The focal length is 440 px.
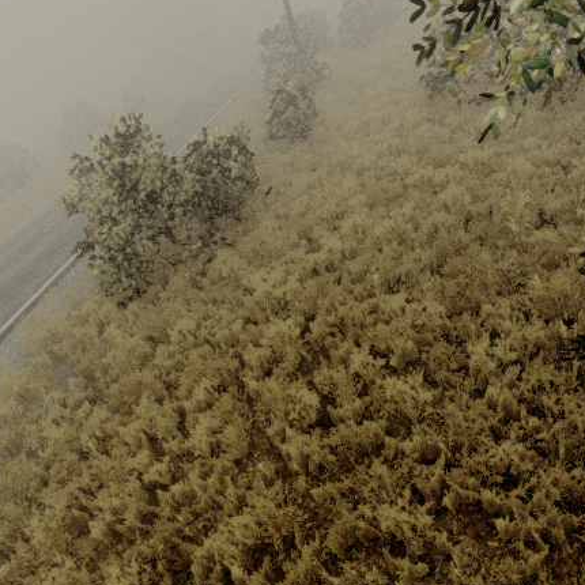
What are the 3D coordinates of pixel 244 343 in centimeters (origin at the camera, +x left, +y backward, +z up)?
(86, -743, -87)

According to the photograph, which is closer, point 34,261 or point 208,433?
point 208,433

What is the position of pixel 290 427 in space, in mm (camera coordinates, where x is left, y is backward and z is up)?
(53, -5763, -1771)

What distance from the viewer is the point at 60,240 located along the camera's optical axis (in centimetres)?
1512

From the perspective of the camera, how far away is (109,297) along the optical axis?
31.7ft

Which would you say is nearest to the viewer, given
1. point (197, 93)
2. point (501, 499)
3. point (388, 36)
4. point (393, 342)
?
point (501, 499)

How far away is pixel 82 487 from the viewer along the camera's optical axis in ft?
19.8

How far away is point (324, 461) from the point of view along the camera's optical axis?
5.11 meters

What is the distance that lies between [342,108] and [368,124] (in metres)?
2.96

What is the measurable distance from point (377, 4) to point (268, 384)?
101 ft

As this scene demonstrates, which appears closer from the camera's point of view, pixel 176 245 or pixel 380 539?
pixel 380 539

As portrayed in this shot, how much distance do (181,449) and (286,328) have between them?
232 centimetres

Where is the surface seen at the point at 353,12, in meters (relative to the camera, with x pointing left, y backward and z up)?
(-3.50, -26.28, 16.73)

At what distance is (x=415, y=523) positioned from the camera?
14.2 feet

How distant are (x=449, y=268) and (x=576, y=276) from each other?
155 centimetres

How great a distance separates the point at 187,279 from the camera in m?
9.65

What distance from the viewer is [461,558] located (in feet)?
13.6

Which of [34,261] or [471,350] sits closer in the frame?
[471,350]

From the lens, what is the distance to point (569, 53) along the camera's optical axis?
2861 millimetres

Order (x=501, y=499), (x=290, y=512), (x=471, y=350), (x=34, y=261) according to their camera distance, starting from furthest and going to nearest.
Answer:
(x=34, y=261) → (x=471, y=350) → (x=290, y=512) → (x=501, y=499)

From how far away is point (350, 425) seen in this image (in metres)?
5.47
